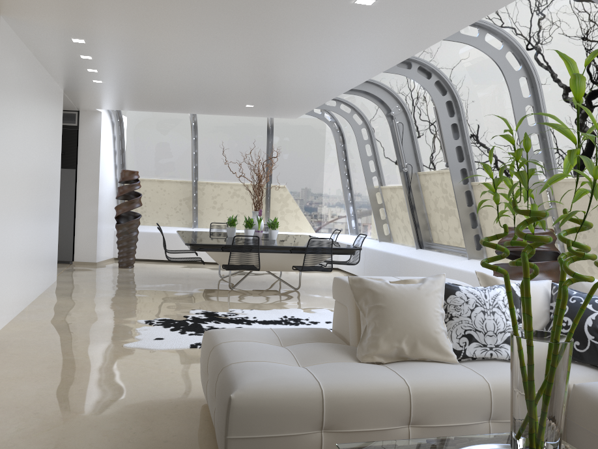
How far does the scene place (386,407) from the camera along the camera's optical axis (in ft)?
9.36

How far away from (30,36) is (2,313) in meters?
2.77

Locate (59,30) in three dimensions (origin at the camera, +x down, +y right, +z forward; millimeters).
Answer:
(-1859, -2292, 5545)

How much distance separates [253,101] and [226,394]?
682 centimetres

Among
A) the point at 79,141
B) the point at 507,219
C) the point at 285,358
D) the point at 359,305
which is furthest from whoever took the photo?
the point at 79,141

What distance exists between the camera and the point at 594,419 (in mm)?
2922

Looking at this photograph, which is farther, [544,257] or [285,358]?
[544,257]

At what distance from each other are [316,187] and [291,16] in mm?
7511

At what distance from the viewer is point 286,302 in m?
7.87

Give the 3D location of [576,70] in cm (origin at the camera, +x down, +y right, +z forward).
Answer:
(-54, 97, 200)

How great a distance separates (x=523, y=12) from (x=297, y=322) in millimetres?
3913

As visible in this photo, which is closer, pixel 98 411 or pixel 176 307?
pixel 98 411

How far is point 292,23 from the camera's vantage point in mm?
4976

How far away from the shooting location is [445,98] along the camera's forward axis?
7365mm

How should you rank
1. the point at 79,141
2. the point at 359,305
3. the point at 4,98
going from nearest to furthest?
the point at 359,305
the point at 4,98
the point at 79,141

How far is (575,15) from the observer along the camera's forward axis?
4.95 meters

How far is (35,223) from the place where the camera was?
7119 millimetres

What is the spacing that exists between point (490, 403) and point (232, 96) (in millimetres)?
6612

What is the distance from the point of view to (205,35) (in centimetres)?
547

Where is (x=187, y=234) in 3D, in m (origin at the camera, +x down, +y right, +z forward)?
(0.17, -1.80, 9.41)

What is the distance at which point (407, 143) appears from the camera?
8837mm

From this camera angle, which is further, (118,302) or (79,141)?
(79,141)

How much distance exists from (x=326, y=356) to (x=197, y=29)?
338 centimetres
